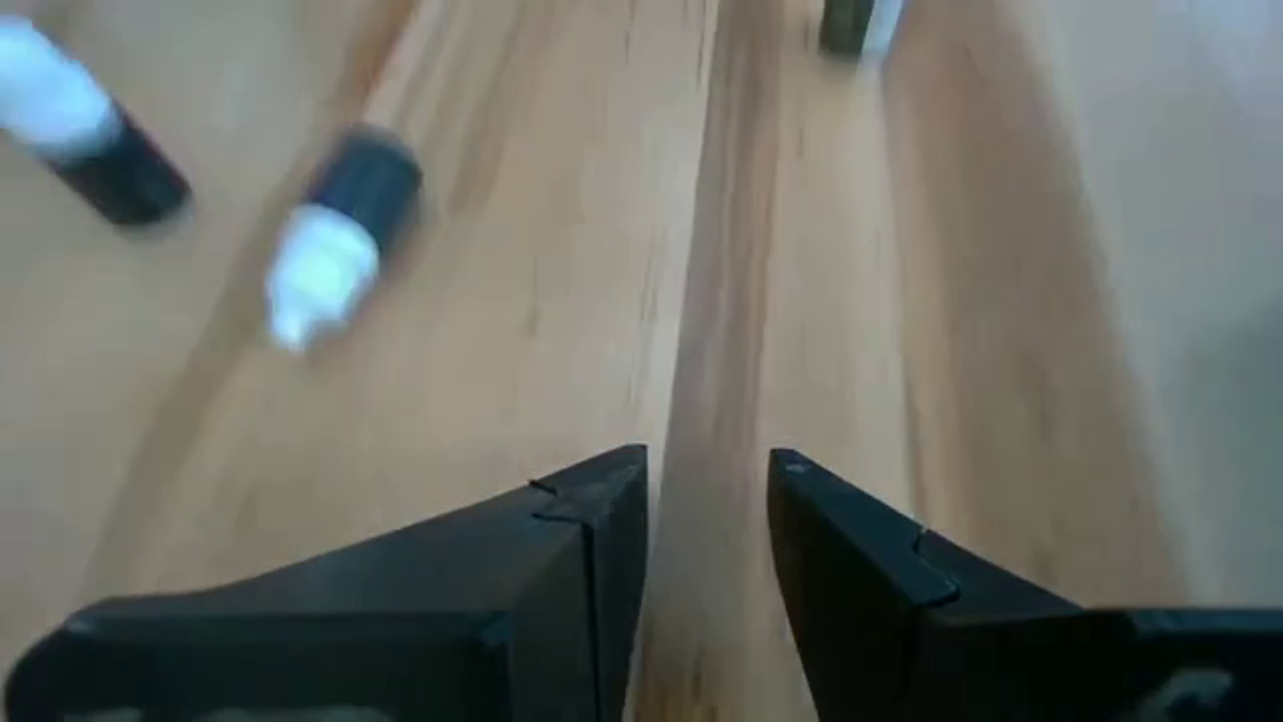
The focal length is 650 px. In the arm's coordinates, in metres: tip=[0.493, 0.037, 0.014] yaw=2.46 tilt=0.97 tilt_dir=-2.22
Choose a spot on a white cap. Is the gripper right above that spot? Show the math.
White cap: at (323, 273)
Where the gripper would land: (714, 504)
Error right in the image ~ -0.075 m
Error up in the image ~ 0.041 m
Image right, in the arm's axes = (cos(yaw), sin(yaw)) = (cos(2.46), sin(2.46)) = (-0.777, 0.630)
Image up, in the arm's axes = (-sin(yaw), cos(yaw)) = (-0.630, -0.777)
Move = error right * image right + error up * image up = -0.075 * (-0.777, 0.630) + 0.041 * (-0.630, -0.777) = (0.032, -0.079) m
Target = tip + move = (0.493, 0.037) + (0.032, -0.079) = (0.525, -0.042) m
Length of the move = sqrt(0.032**2 + (-0.079)**2) = 0.085 m
Lined up (within 0.02 m)? 0.085 >= 0.02, so no
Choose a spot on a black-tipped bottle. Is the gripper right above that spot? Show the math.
Black-tipped bottle: at (65, 119)
Where the gripper would land: (714, 504)
Error right in the image ~ -0.126 m
Error up in the image ~ 0.064 m
Image right, in the arm's axes = (cos(yaw), sin(yaw)) = (cos(2.46), sin(2.46)) = (-0.777, 0.630)
Image up, in the arm's axes = (-sin(yaw), cos(yaw)) = (-0.630, -0.777)
Move = error right * image right + error up * image up = -0.126 * (-0.777, 0.630) + 0.064 * (-0.630, -0.777) = (0.058, -0.129) m
Target = tip + move = (0.493, 0.037) + (0.058, -0.129) = (0.551, -0.092) m
Length of the move = sqrt(0.058**2 + (-0.129)**2) = 0.141 m
Lined up (within 0.02 m)? 0.141 >= 0.02, so no
